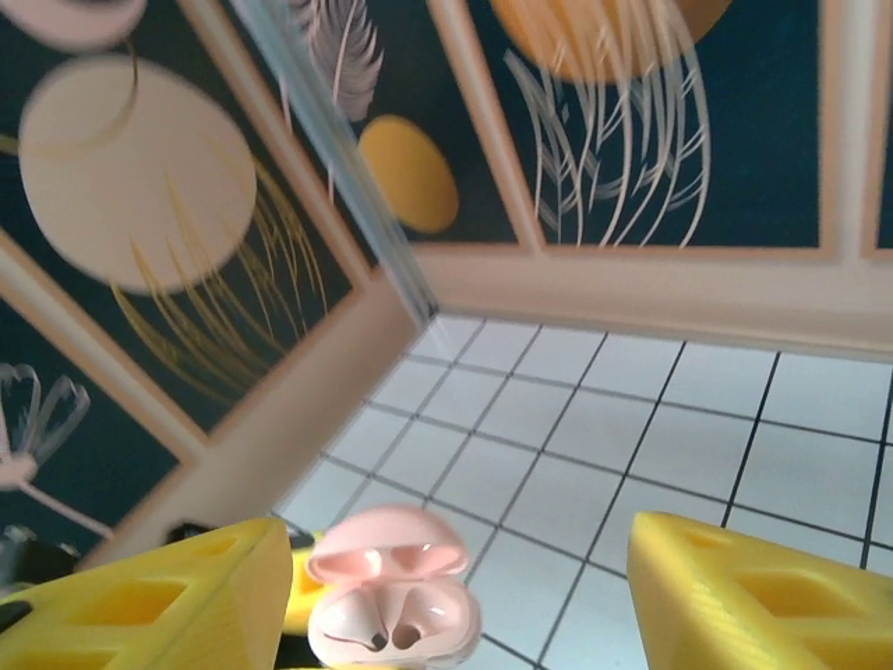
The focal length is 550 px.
> How long is a straight line from the fingertips to the pale pink earbud @ (352, 620)? Answer in millimeters. Leave out the unit.
78
> which way to nudge the arm for the pale pink charging case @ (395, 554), left or right
left
